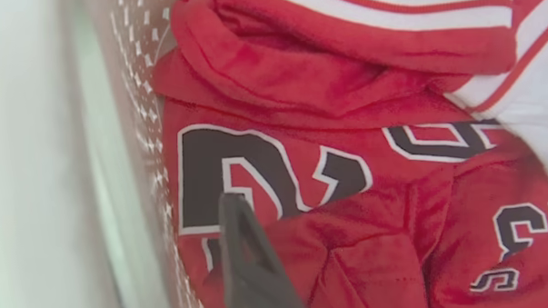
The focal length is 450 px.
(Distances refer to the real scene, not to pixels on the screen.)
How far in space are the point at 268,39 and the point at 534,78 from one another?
11.6 cm

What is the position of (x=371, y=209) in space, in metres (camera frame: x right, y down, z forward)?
(0.044, 0.026, 0.216)

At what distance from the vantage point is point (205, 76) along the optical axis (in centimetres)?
18.6

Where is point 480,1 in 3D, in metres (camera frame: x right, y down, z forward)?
(0.083, -0.062, 0.200)

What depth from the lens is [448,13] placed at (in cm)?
19.9

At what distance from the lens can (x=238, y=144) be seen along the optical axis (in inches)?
7.87

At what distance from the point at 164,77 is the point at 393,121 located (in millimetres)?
106

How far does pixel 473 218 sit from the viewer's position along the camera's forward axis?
0.217m

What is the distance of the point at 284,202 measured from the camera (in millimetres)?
201

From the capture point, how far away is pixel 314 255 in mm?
207

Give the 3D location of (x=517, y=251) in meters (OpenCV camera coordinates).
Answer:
(0.106, 0.043, 0.212)

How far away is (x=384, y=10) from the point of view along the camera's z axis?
19.6cm

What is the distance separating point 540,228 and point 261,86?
13.7cm

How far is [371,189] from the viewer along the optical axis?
217 millimetres

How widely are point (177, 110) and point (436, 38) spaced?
0.366 feet

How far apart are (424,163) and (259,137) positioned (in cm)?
7.6

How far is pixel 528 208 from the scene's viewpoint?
0.704 ft

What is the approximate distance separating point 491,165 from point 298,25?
11.2 centimetres
